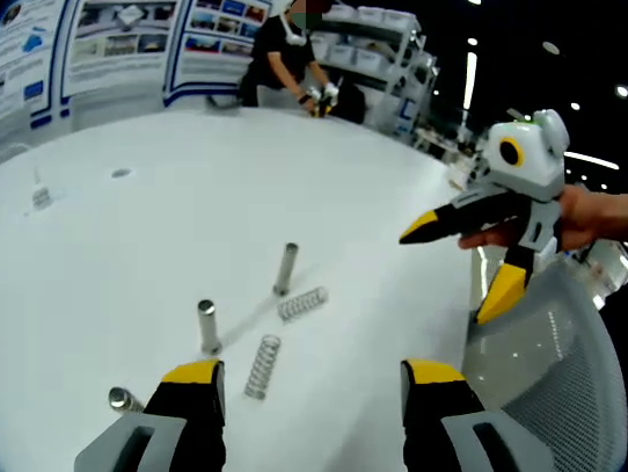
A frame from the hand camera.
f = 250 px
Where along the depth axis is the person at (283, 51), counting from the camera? Around 1.14m
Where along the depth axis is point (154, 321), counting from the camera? Around 0.17m
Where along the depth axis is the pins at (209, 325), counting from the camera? Around 0.14m
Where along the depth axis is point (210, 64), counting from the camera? Around 1.76m
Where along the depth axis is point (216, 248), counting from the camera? Around 0.27m
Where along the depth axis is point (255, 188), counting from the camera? Around 0.41m
